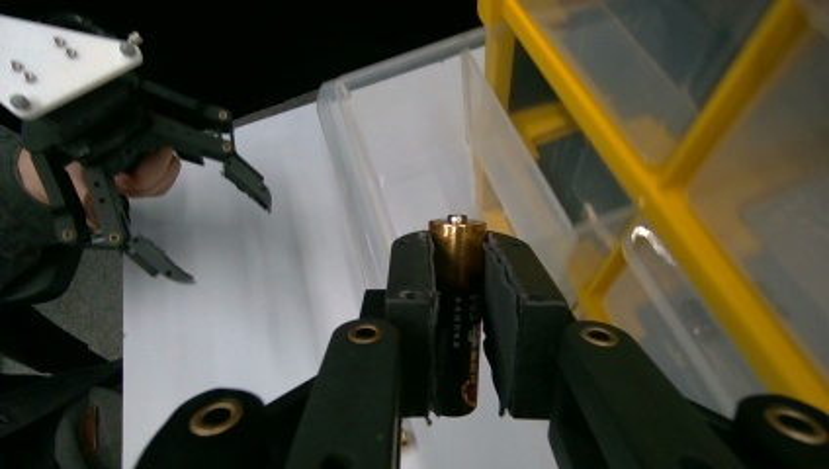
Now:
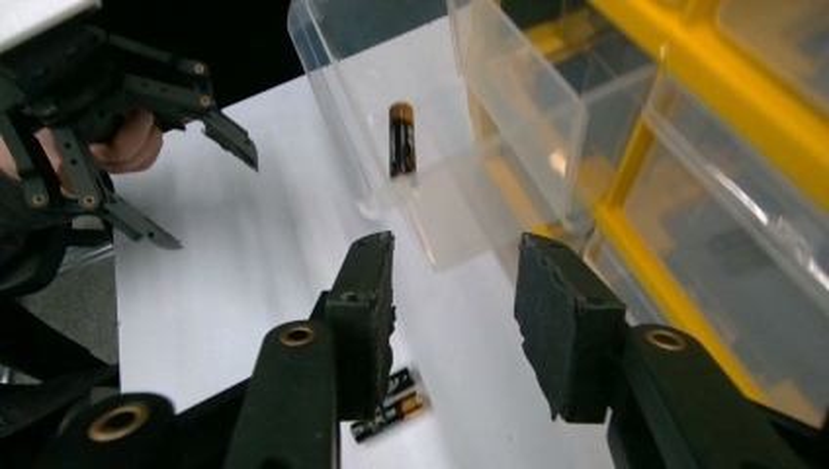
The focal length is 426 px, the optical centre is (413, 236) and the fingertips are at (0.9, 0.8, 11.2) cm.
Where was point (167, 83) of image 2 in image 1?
[192, 127]
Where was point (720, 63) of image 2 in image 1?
[684, 230]
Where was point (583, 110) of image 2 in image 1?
[575, 237]
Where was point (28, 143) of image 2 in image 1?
[60, 179]
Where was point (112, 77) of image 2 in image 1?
[142, 121]
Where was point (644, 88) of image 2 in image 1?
[623, 225]
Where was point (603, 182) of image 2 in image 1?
[586, 276]
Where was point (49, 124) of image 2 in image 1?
[81, 162]
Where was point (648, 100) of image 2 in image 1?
[626, 234]
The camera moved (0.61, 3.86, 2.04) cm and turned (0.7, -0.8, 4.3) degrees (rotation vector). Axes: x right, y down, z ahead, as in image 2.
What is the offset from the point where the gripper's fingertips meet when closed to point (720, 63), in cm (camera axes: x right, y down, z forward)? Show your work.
Match in image 1: (684, 230)
Lens distortion: small
With the camera's turn undone = (684, 230) rotated by (-0.7, 0.8, -4.3) degrees = (691, 214)
Parallax in y = 214 - 63 = 151 px
Pixels from centre = 214 - 236 = -22 px
Depth = (focal length * move down - pixels from centre * move ahead) / parallax = (426 * 3.86 - (-22) * 2.04) / 151 = (1644.36 - (-44.88)) / 151 = 1689.24 / 151 = 11.2 cm
Right of the camera = (x - centre x) * depth / focal length = (720 - 413) * 11.2 / 426 = 8.1 cm
Down from the camera = (y - centre y) * depth / focal length = (63 - 236) * 11.2 / 426 = -4.5 cm
From the fingertips = (right, down, depth) - fingertips = (8.1, -4.5, 11.2) - (0.9, 0.8, 11.2) = (7.2, -5.3, 0.0) cm
Is that point where the fingertips would close? no
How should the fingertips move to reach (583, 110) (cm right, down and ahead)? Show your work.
Match in image 1: (575, 237)
Lens distortion: small
With the camera's turn undone = (575, 237) rotated by (-0.7, 0.8, -4.3) degrees = (582, 230)
Parallax in y = 230 - 110 = 120 px
Pixels from centre = 230 - 236 = -6 px
Depth = (focal length * move down - pixels from centre * move ahead) / parallax = (426 * 3.86 - (-6) * 2.04) / 120 = (1644.36 - (-12.24)) / 120 = 1656.6 / 120 = 13.8 cm
Right of the camera = (x - centre x) * depth / focal length = (583 - 413) * 13.8 / 426 = 5.5 cm
Down from the camera = (y - centre y) * depth / focal length = (110 - 236) * 13.8 / 426 = -4.1 cm
From the fingertips = (right, down, depth) - fingertips = (5.5, -4.1, 13.8) - (0.9, 0.8, 11.2) = (4.6, -4.9, 2.6) cm
Is that point where the fingertips would close? no
